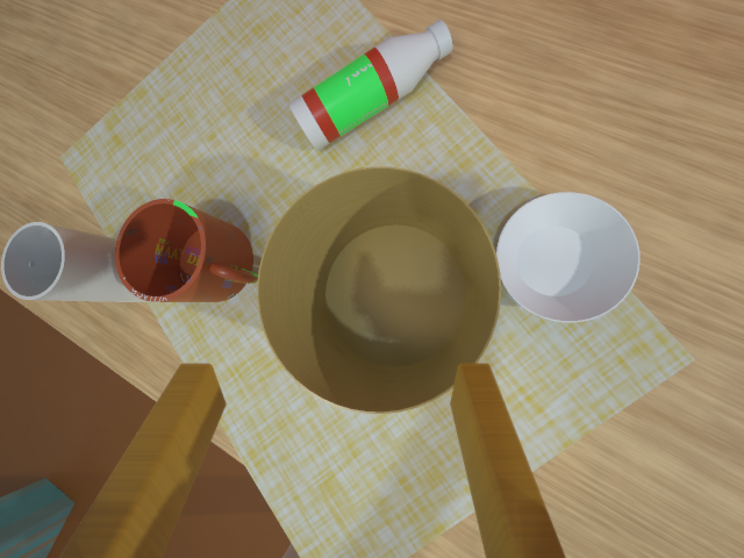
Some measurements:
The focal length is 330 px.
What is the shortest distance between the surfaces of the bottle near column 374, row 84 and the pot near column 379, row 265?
Approximately 9.5 cm.
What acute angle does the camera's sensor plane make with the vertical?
Approximately 78 deg.
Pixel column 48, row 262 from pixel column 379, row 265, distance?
Approximately 31.8 cm.
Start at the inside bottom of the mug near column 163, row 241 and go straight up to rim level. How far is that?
Approximately 7.5 cm.
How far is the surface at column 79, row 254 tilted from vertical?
Approximately 0 deg.
